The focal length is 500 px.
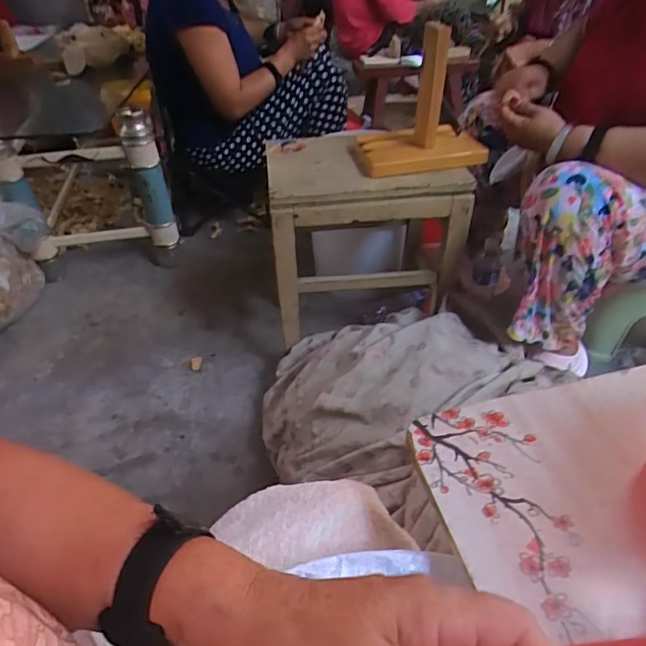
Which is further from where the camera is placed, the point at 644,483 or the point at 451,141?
the point at 451,141

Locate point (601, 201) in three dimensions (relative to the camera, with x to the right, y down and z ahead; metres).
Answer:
(0.430, -0.188, 0.771)

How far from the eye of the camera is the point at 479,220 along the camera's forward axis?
4.289 ft

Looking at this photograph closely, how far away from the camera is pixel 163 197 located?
54.47 inches

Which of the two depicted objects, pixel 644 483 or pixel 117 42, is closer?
pixel 644 483

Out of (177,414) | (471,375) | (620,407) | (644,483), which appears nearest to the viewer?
(644,483)

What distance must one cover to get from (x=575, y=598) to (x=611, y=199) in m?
0.65

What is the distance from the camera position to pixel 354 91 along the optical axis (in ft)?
8.81

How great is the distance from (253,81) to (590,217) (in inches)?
40.37

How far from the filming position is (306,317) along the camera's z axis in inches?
51.05

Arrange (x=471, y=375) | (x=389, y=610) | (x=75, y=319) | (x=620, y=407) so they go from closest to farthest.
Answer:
(x=389, y=610) < (x=620, y=407) < (x=471, y=375) < (x=75, y=319)

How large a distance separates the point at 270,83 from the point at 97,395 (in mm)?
975

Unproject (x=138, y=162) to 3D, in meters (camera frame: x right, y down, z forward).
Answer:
(-0.488, -0.426, 1.321)

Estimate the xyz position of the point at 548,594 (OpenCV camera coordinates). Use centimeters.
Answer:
(14.9, 18.0, 32.9)

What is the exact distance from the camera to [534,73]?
95.6 cm

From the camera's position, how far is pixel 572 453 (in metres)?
0.41

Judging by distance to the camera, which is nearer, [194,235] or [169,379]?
[169,379]

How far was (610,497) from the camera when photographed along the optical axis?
1.245 ft

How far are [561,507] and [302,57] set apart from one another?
1408mm

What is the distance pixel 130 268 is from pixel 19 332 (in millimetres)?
359

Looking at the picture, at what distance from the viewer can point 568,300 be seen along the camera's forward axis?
0.88m

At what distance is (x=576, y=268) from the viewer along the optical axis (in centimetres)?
82.1

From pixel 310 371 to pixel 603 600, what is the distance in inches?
26.15
